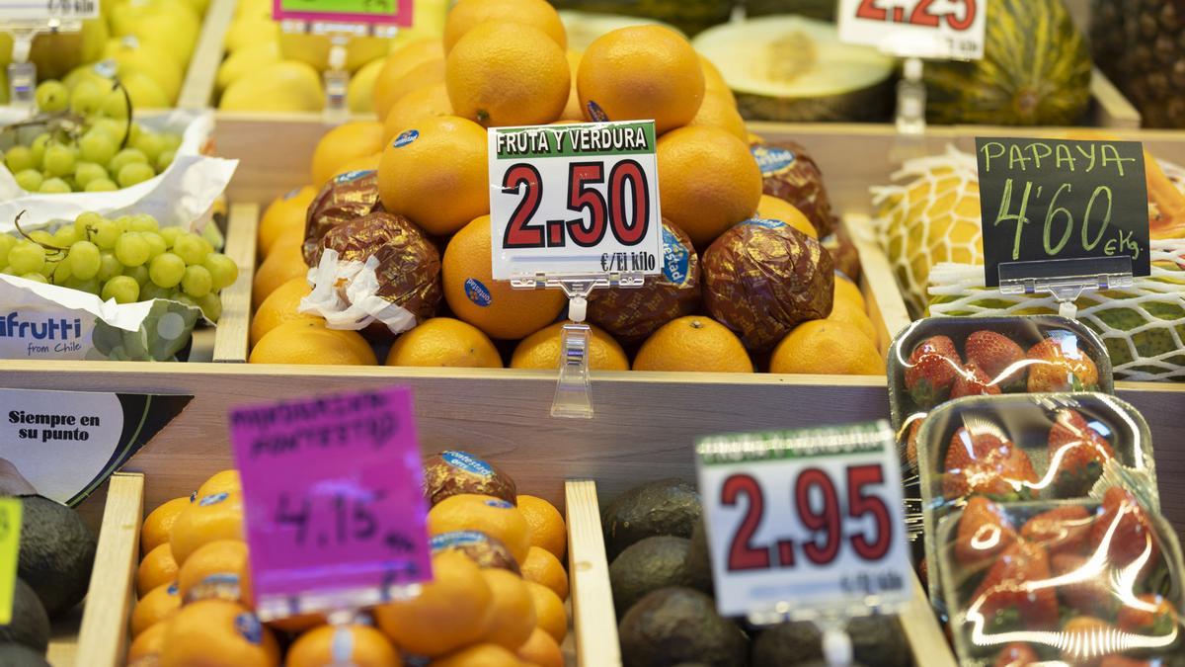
Question: Is it the case that the yellow fruit @ <642, 77> lies farther from the camera than the strawberry @ <1018, 589>?
Answer: yes

Question: What's the 3D distance the pink price sign @ <331, 501> to the orange fruit @ <312, 346>? Reply in plain English.
Answer: The distance separating the pink price sign @ <331, 501> and the orange fruit @ <312, 346> is roughly 25.7 centimetres.

Question: dist the yellow fruit @ <642, 77> to the strawberry @ <1018, 589>? Reply in plain English.
Answer: Taking depth into account, the yellow fruit @ <642, 77> and the strawberry @ <1018, 589> are 39.9 centimetres apart.

Question: What distance separates the pink price sign @ <331, 501> from the camera? Reply in plain English.
Answer: The photo places the pink price sign @ <331, 501> at a depth of 94.1 centimetres.

Question: Pixel <762, 543> is it farther from camera than pixel <39, 438>?
Answer: no

Question: Identify the one closer to the camera: the avocado @ <54, 553> or pixel <251, 121>. Reply in plain English.
Answer: Of the avocado @ <54, 553> and pixel <251, 121>, nearest the camera position is the avocado @ <54, 553>.

